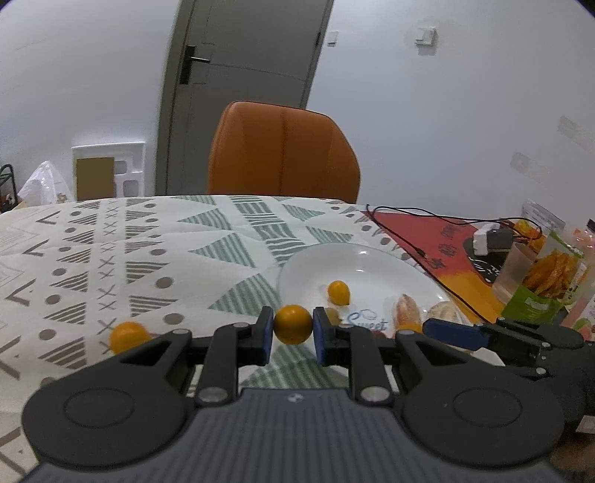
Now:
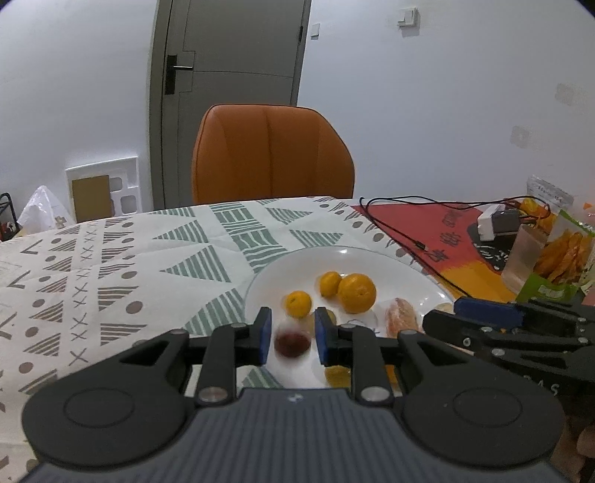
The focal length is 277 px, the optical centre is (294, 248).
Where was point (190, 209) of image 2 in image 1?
[211, 197]
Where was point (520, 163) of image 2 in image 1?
[518, 187]
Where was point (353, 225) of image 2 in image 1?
[363, 228]
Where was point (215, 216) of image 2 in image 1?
[235, 207]
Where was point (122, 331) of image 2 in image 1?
[152, 304]
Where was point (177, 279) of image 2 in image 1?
[205, 260]
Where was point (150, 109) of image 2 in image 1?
[163, 97]
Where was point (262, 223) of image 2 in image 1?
[280, 217]
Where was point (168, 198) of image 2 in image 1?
[170, 187]
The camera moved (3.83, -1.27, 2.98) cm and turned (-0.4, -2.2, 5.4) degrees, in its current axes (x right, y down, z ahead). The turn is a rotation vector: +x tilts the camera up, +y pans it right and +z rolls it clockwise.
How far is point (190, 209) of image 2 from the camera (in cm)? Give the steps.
Same point in image 1: (211, 197)
Lens distortion: too large to triangulate
Depth ~ 42.9 cm
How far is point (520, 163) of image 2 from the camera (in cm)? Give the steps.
Same point in image 1: (518, 187)
Lens distortion: too large to triangulate
Depth ~ 55.0 cm
